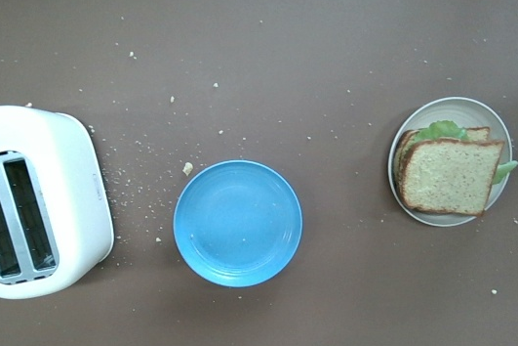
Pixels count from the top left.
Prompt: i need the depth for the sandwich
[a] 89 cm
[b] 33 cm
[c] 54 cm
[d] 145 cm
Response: [c]

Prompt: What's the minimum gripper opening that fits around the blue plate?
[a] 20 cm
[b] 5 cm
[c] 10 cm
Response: [a]

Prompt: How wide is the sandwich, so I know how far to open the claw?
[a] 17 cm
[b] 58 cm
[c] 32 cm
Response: [a]

